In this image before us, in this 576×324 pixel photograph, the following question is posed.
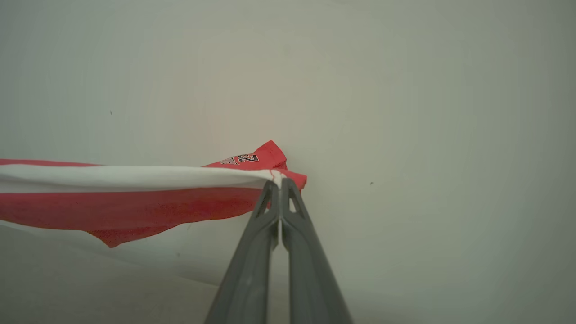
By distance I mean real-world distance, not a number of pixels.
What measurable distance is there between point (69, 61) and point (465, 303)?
0.99 meters

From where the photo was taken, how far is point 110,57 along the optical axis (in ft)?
1.47

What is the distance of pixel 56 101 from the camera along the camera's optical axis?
1.629 feet

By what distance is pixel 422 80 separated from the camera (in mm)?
364

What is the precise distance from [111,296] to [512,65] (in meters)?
0.72

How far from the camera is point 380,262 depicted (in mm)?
440

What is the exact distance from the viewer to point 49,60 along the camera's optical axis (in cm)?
47.3

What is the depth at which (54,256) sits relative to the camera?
1.223 ft

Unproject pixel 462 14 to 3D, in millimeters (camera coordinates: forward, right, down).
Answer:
(332, 277, -230)

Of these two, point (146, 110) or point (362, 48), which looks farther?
point (146, 110)

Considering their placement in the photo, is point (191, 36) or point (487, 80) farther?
point (191, 36)

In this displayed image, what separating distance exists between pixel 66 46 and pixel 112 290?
51.6 centimetres

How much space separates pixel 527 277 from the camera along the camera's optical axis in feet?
1.30

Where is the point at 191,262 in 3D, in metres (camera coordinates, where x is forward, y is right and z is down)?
(0.524, -0.227, 0.244)

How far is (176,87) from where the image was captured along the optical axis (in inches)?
17.31

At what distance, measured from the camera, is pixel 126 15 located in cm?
42.0

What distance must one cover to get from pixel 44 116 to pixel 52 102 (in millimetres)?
48

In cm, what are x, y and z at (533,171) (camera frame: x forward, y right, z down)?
(35.4, 42.0, 1.8)

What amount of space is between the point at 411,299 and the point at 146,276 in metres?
0.52

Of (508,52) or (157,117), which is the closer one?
(508,52)

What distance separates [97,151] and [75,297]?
325 mm
